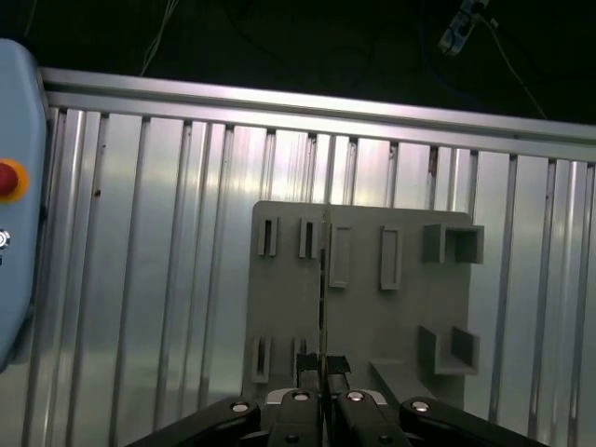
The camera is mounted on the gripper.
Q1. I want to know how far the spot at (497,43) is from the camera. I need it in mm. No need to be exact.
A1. about 1218 millimeters

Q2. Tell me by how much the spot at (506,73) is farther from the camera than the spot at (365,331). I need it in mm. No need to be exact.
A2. about 874 millimeters

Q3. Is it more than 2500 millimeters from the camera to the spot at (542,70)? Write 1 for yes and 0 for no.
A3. 0

